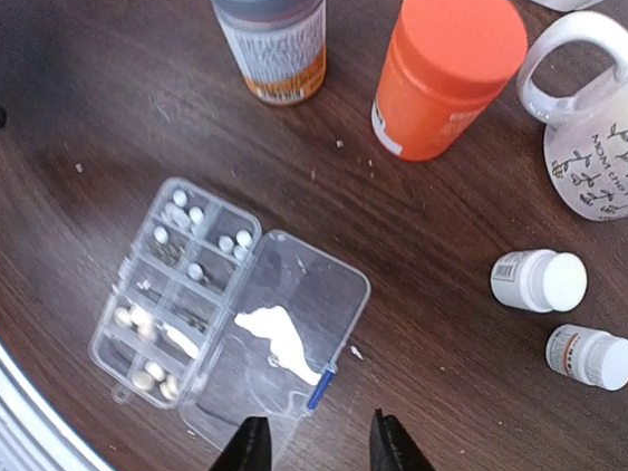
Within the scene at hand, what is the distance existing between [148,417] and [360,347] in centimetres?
14.7

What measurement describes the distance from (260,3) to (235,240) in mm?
133

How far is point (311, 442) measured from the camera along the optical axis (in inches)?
8.25

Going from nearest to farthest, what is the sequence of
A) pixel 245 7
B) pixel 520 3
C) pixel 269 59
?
1. pixel 245 7
2. pixel 269 59
3. pixel 520 3

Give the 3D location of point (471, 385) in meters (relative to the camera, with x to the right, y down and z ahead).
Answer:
(0.098, 0.094, 0.210)

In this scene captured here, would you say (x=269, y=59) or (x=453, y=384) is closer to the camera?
(x=269, y=59)

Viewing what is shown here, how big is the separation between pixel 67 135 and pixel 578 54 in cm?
40.0

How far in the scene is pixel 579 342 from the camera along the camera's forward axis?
0.583 feet

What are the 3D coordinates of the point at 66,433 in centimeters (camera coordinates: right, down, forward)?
(-18.4, 14.8, 21.3)

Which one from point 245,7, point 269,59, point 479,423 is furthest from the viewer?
point 479,423

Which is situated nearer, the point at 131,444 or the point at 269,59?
the point at 269,59

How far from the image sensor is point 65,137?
233 millimetres

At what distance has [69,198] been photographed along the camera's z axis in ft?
0.749

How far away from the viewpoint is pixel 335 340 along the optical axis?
0.705 ft

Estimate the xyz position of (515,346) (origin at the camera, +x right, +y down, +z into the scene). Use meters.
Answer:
(0.128, 0.071, 0.211)

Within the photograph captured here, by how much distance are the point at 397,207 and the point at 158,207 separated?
14.7 centimetres

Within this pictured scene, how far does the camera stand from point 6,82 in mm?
241

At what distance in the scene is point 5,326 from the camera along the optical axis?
8.73 inches

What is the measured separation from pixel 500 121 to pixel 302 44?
14.4 centimetres

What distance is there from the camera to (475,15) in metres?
0.119

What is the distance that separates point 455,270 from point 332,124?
0.381 feet

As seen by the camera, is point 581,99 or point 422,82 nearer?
point 422,82

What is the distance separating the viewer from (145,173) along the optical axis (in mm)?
228
